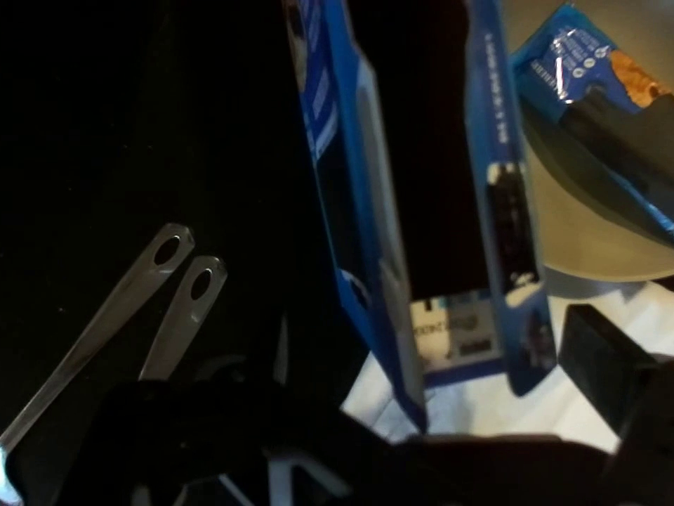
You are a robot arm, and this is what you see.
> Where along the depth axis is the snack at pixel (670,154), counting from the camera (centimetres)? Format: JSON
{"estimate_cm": 23.7}
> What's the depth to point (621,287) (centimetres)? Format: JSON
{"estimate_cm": 27.9}
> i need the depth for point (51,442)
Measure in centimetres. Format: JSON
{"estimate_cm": 26.8}
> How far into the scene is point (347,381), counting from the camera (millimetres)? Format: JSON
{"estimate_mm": 275}
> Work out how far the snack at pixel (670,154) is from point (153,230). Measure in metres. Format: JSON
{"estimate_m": 0.250}
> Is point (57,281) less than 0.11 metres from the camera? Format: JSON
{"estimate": false}
